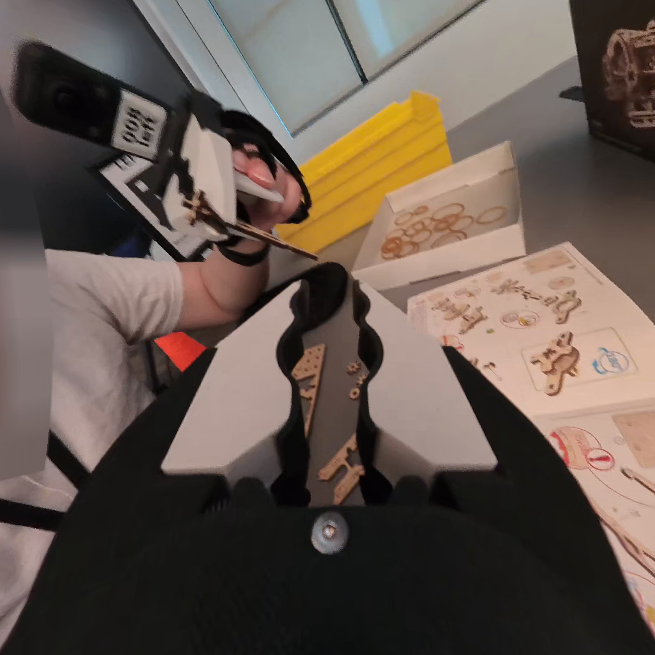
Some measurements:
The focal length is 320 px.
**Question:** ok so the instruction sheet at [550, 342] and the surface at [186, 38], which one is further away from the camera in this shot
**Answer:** the surface at [186, 38]

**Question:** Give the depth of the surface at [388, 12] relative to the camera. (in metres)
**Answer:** roughly 2.06 metres

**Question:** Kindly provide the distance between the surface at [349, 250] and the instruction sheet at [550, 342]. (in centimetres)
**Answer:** roughly 34 centimetres

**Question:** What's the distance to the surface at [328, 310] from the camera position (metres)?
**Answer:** roughly 0.38 metres

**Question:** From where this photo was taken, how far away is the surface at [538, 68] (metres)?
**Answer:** roughly 2.12 metres

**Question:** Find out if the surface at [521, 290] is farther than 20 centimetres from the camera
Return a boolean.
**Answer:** true

